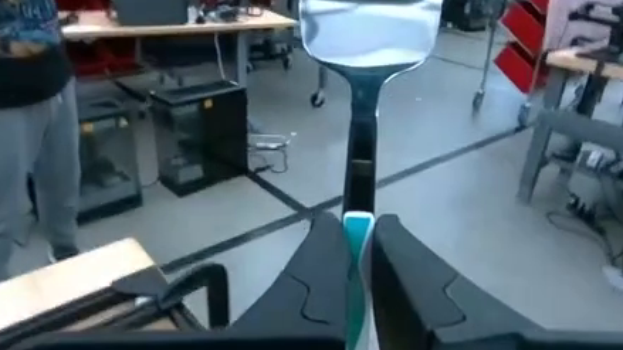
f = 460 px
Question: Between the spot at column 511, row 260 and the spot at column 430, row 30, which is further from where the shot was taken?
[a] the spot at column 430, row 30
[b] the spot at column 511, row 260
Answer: b

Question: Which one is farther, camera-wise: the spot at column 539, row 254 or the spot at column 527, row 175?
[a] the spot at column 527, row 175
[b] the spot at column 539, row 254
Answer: a

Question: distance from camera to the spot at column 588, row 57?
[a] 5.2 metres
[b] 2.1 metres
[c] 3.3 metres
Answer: b

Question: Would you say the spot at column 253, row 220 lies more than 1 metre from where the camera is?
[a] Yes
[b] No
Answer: a

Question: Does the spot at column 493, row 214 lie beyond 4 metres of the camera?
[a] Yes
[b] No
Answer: b

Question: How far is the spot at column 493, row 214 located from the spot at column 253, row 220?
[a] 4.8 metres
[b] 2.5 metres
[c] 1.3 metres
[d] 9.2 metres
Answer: c

